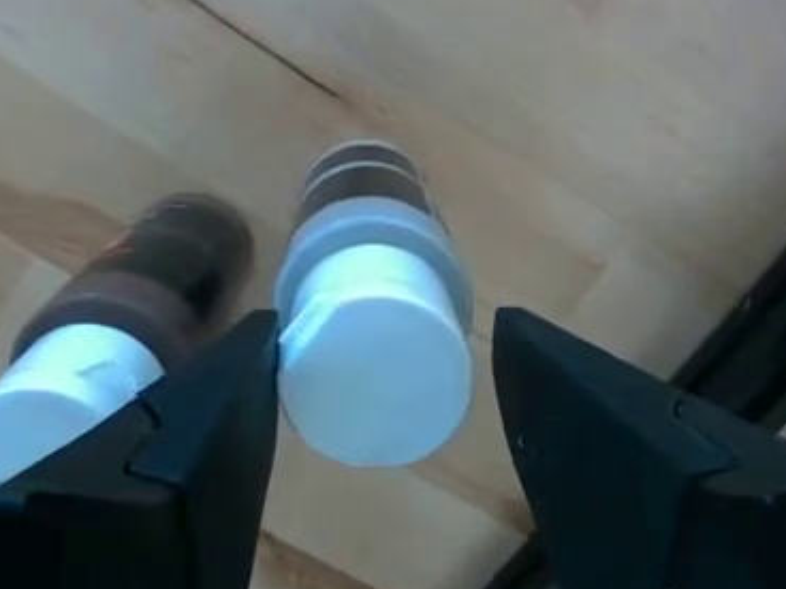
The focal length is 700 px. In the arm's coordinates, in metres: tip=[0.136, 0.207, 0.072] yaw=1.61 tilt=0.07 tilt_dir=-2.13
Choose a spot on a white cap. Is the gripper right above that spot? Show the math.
White cap: at (86, 368)
Spot straight below the gripper: (402, 345)
Gap right in the image ≈ -0.047 m
Gap up in the image ≈ 0.000 m
Image right, in the arm's axes = (cos(yaw), sin(yaw)) = (cos(1.61), sin(1.61)) = (-0.039, 0.999)
Image up, in the arm's axes = (-sin(yaw), cos(yaw)) = (-0.999, -0.039)
Move = gap right × image right + gap up × image up = -0.047 × (-0.039, 0.999) + 0.000 × (-0.999, -0.039) = (0.002, -0.047) m
New position = tip + move = (0.136, 0.207) + (0.002, -0.047) = (0.138, 0.160) m
Distance to move = √(0.002² + (-0.047)²) = 0.047 m
Lined up (within 0.02 m)? 0.047 ≥ 0.02, so no
